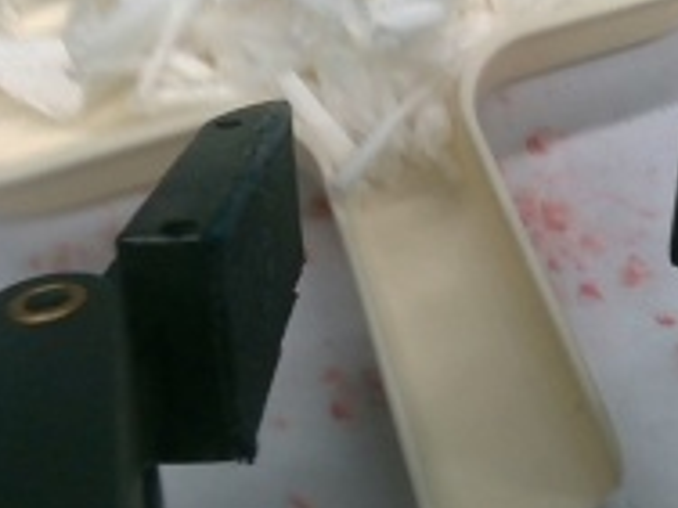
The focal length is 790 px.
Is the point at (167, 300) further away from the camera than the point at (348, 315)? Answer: No.
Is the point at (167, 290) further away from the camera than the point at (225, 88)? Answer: No.
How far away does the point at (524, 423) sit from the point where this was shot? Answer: 0.121m.
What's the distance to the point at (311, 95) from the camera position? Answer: 0.128m.
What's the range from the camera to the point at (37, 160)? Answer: 0.133m.
